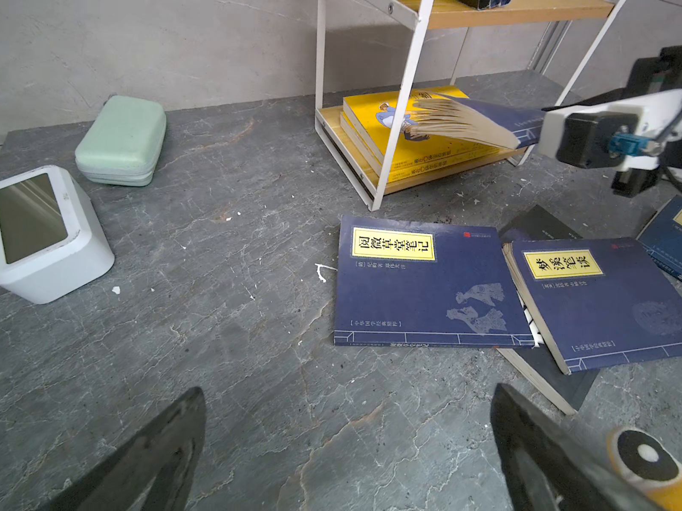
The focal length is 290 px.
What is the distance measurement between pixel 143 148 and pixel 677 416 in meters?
0.64

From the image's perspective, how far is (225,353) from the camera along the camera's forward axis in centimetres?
27.0

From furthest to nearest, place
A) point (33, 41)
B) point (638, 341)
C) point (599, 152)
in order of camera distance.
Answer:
point (33, 41), point (638, 341), point (599, 152)

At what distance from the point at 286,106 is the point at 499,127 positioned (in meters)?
0.42

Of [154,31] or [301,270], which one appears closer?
[301,270]

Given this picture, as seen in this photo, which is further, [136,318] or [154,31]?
[154,31]

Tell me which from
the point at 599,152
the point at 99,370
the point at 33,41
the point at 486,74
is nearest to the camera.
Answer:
the point at 599,152

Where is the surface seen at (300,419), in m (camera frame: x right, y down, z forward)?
(-0.033, 0.126, 0.243)

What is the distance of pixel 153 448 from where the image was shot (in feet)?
0.25

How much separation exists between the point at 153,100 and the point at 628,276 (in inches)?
28.56

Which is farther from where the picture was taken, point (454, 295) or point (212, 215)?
point (212, 215)

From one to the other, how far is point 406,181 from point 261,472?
12.71 inches

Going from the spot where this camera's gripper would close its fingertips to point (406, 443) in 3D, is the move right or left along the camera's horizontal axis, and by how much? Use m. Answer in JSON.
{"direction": "right", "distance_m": 0.052}

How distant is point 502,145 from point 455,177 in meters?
0.24

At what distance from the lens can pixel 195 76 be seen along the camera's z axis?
0.48 metres

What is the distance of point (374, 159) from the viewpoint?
1.214 ft

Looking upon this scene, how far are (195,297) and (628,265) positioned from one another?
0.49 meters

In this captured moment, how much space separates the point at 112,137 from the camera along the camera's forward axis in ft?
1.19

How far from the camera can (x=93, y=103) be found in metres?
0.46

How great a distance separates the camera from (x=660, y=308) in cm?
30.7

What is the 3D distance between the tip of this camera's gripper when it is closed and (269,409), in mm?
177

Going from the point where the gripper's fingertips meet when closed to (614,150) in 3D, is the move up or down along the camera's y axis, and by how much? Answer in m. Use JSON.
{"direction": "up", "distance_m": 0.114}

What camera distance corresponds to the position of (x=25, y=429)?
0.753ft

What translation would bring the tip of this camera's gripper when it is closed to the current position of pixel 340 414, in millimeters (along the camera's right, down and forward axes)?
(-2, 78, 151)

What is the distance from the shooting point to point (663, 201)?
17.71 inches

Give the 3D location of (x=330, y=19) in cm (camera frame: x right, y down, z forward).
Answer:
(-1.7, -39.9, 50.1)

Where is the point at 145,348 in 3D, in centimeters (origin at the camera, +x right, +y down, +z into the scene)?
(-17.6, 7.8, 26.8)
